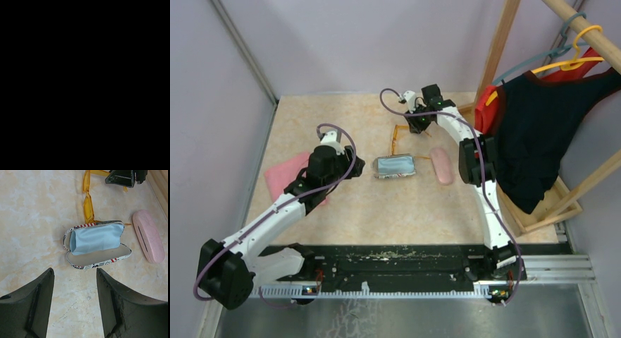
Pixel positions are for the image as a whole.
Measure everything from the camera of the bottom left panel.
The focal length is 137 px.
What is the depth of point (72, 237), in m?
0.283
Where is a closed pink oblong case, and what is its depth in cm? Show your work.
Location: (148, 236)
Opposite edges: (138, 210), (157, 262)
Apparent size = sqrt((157 - 138)^2 + (262 - 210)^2) = 55 px
Actual size: about 15.3 cm
Depth = focal length * actual size / apparent size = 137 * 15.3 / 55 = 38.1 cm
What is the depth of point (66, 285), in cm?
30.2
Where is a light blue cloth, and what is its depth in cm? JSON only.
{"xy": [95, 238], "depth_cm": 31.5}
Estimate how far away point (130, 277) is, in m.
0.367
